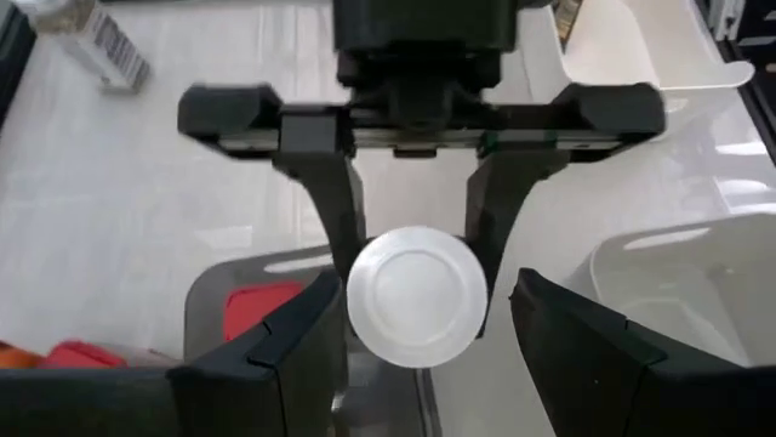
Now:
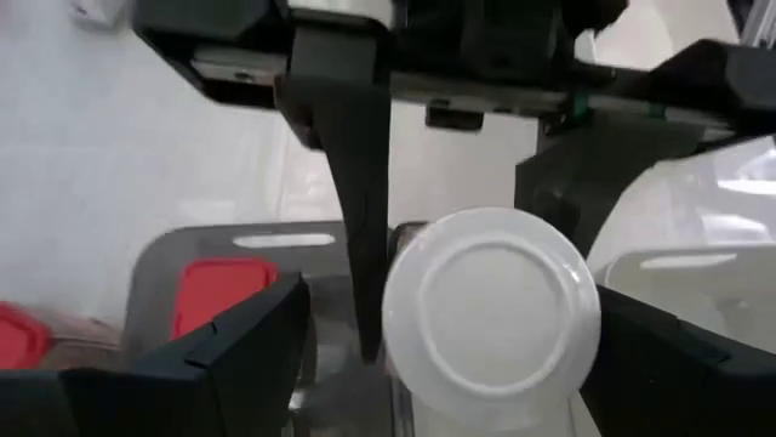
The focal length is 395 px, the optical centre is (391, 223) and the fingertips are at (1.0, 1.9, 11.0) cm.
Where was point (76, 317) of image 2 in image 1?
[141, 350]
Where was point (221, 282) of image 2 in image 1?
[258, 305]
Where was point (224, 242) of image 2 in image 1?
[257, 270]
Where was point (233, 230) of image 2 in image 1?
[262, 259]
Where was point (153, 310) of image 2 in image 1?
[204, 337]
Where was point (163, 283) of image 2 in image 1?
[210, 313]
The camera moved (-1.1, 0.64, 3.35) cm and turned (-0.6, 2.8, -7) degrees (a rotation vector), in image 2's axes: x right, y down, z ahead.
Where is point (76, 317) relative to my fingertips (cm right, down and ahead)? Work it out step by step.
Same point in image 1: (141, 350)
Lens distortion: small
Corrected for the turn = (141, 350) rotated by (0.6, -2.8, 7) degrees = (100, 316)
Parallax in x = 100 − 76 = 24 px
Pixels from centre = 100 − 391 = -291 px
Depth = (focal length × move right − pixels from centre × move ahead) / parallax = (395 × (-1.1) − (-291) × 3.35) / 24 = (-434.5 − (-974.85)) / 24 = 540.35 / 24 = 22.5 cm
Right of the camera ≈ -18.2 cm
Down from the camera ≈ 5.4 cm
From the fingertips = (right, down, depth) − fingertips = (-18.2, 5.4, 22.5) − (1.0, 1.9, 11.0) = (-19.2, 3.5, 11.5) cm
If I closed now, would that point be between the fingertips? no
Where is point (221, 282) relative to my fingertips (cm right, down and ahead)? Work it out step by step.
Same point in image 1: (258, 305)
Lens distortion: small
Corrected for the turn = (258, 305) rotated by (0.6, -2.8, 7) degrees = (227, 284)
Parallax in x = 227 − 221 = 6 px, too small to triangulate
Depth ≈ 16.5 cm
Right of the camera = (x − centre x) × depth / focal length = (221 − 391) × 16.5 / 395 = -7.1 cm
Down from the camera = (y − centre y) × depth / focal length = (282 − 223) × 16.5 / 395 = 2.5 cm
From the fingertips = (right, down, depth) − fingertips = (-7.1, 2.5, 16.5) − (1.0, 1.9, 11.0) = (-8.1, 0.6, 5.5) cm
If I closed now, would that point be between the fingertips? no
